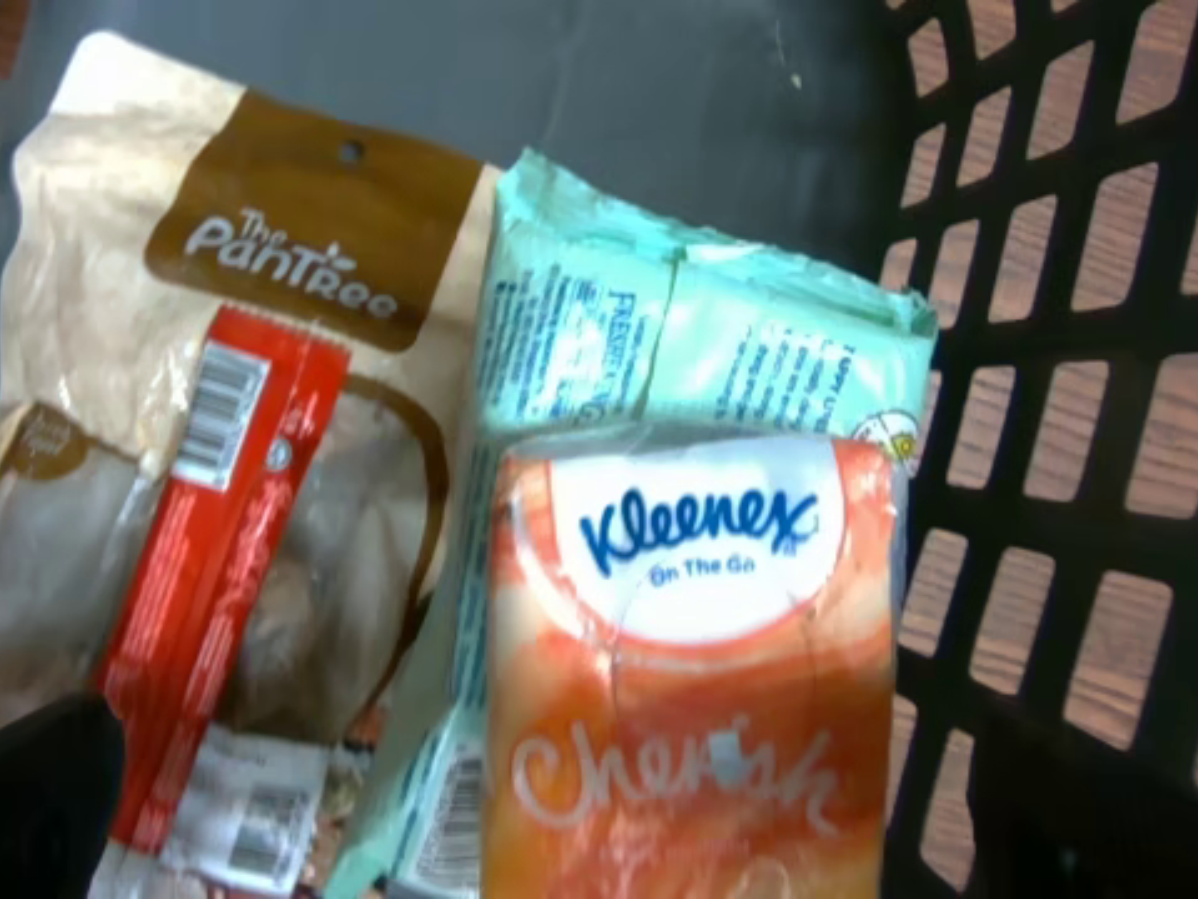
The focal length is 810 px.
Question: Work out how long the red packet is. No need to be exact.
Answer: About 124 millimeters

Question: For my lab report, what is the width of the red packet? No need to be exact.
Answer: About 27 millimeters

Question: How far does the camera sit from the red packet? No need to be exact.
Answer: About 195 millimeters

